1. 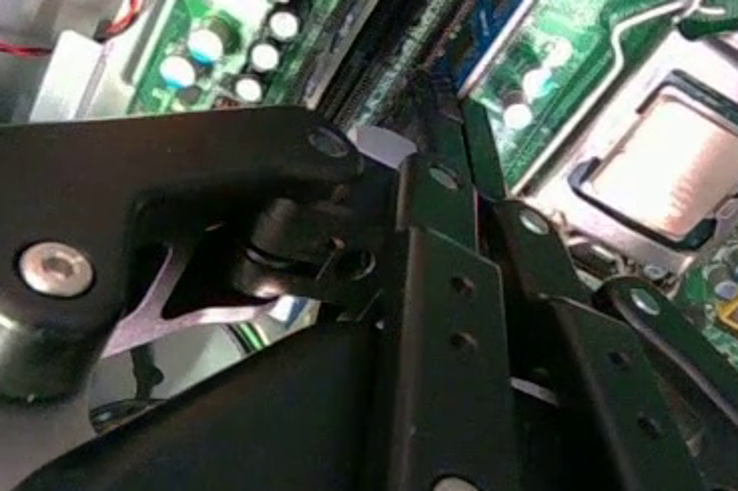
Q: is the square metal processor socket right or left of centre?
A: right
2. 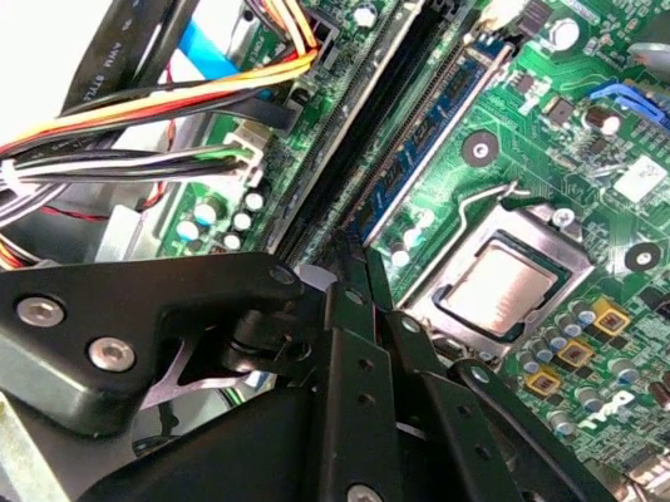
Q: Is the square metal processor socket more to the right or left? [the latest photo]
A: right
